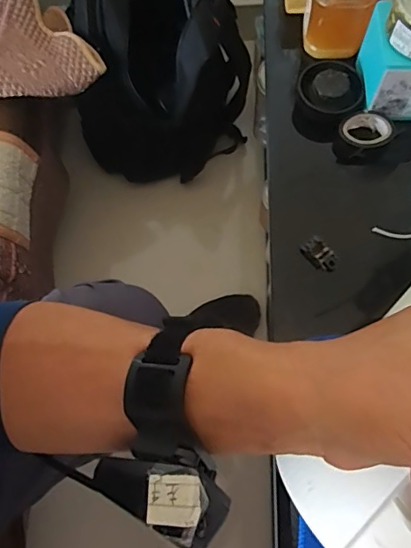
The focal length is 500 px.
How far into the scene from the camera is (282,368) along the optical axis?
0.750 feet

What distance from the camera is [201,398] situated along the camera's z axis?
0.817 feet

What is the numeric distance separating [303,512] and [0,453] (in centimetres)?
20.0

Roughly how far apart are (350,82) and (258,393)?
0.41m

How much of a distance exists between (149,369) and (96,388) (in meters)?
0.04

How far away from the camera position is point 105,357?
0.27m

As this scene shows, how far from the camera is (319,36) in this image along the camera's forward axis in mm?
558

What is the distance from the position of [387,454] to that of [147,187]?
845mm

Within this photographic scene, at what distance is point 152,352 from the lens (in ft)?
0.87

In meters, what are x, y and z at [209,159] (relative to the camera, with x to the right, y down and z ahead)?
(0.006, -0.236, 0.998)

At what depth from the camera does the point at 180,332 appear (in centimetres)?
26.8

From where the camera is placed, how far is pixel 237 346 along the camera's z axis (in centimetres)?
24.5

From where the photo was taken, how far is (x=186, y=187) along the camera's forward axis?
1009 mm

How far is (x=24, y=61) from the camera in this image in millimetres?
657

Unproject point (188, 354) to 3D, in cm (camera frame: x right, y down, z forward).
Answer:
(-0.9, 4.1, 25.7)

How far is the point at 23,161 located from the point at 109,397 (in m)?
0.51

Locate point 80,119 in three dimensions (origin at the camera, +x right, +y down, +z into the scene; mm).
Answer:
(-238, -295, 919)
